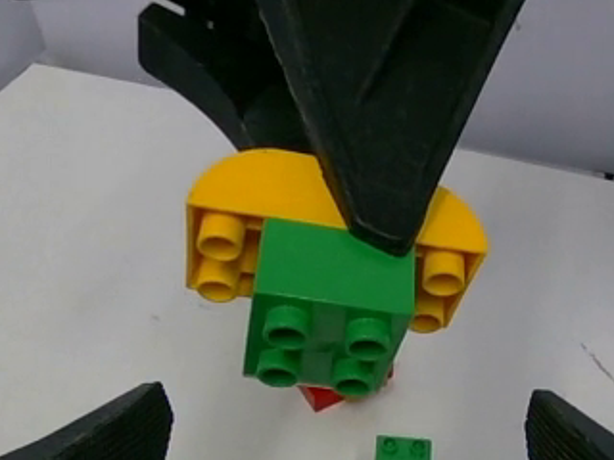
range to pixel (271, 309): 0.149 m
nearest to cam (pixel (181, 100)|pixel (275, 14)): Pixel (275, 14)
pixel (279, 259) depth value: 0.150 m
pixel (442, 276) depth estimate: 0.162 m
pixel (279, 259) ↔ pixel (271, 309) distance: 0.010 m
depth offset pixel (603, 158) relative to pixel (384, 66): 0.560 m
